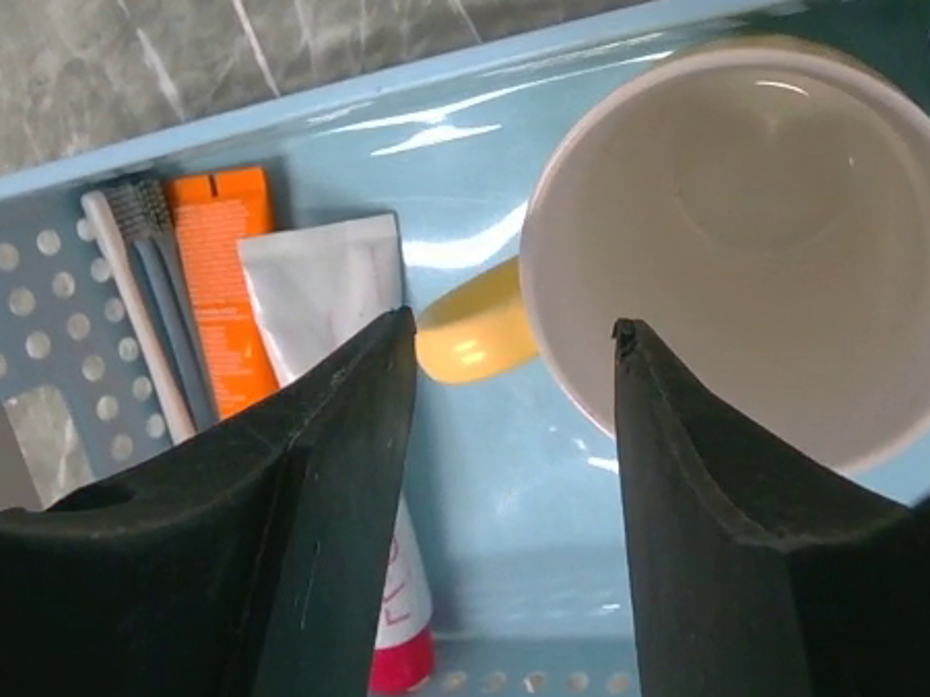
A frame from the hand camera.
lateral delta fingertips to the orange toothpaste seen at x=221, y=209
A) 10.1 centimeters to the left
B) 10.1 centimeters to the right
A
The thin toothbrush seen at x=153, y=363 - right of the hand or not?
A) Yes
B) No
B
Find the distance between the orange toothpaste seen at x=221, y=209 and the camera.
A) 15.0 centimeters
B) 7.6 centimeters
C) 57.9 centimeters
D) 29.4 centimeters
D
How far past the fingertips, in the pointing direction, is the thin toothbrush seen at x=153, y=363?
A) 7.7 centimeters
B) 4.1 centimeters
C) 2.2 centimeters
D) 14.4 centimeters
A
